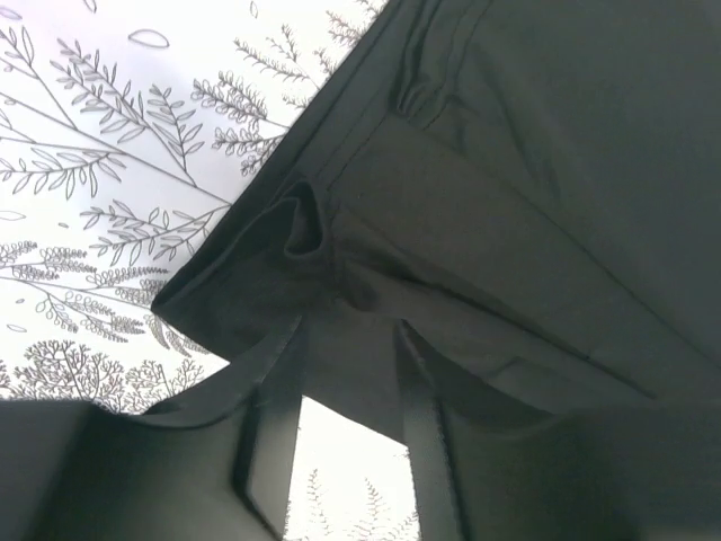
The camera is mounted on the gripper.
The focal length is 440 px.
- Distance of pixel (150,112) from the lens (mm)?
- 144 millimeters from the camera.
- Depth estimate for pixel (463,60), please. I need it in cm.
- Around 15.8 centimeters.
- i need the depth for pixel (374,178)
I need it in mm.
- Estimated at 170 millimeters.
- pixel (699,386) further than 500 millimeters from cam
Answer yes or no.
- no
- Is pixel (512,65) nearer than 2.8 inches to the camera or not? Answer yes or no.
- no
